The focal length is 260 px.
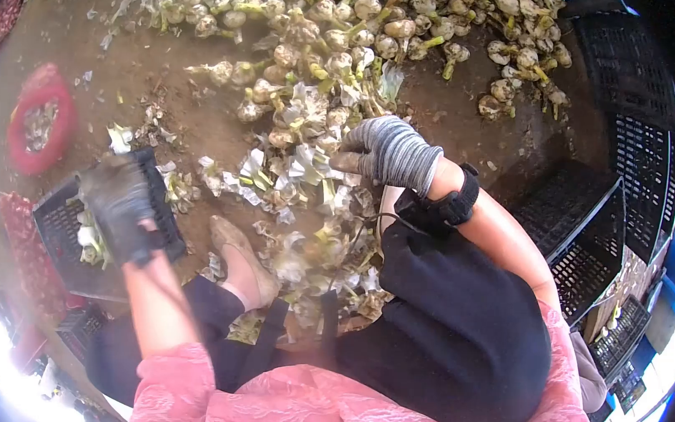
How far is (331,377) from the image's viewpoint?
0.661ft

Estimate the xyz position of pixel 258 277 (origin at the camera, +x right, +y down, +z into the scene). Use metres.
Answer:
(-0.164, 0.139, 0.507)

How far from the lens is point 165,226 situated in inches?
19.87

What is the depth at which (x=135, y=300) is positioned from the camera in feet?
0.73

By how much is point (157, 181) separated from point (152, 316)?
0.38 m

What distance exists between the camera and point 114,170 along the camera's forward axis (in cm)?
26.6

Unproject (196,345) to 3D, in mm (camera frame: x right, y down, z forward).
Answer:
(-172, 165, 249)

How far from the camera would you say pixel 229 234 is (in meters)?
0.51

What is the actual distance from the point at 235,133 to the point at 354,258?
36.2 centimetres

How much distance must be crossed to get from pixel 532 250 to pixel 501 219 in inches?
2.21

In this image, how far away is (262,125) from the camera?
1.559ft

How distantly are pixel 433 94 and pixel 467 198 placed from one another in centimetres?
31.1

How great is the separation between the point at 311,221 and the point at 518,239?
1.348ft

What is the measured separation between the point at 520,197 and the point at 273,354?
613 millimetres

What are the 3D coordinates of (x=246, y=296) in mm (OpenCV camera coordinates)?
(-180, 170, 470)

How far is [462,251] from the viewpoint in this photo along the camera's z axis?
9.64 inches

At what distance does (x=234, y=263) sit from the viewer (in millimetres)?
491

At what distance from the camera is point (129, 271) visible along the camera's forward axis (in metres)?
0.23
